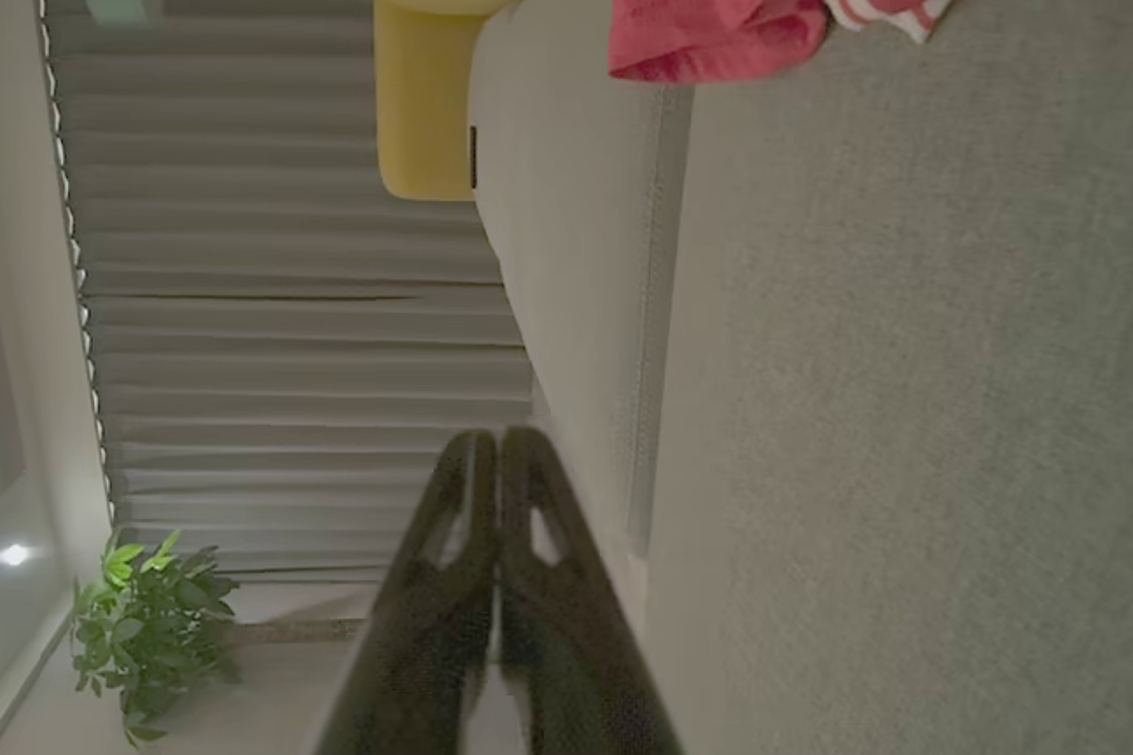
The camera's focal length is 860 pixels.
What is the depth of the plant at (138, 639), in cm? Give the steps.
Real size ≈ 60.1 cm
Edges: (73, 641), (225, 638)
Size in the image = √((225 − 73)² + (641 − 638)²) = 152 px
Depth = focal length × real size ÷ size in the image = 860 × 60.1 ÷ 152 = 340.0 cm
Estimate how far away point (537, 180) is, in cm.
97.5
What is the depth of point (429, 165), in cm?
293.0
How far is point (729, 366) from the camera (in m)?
0.316
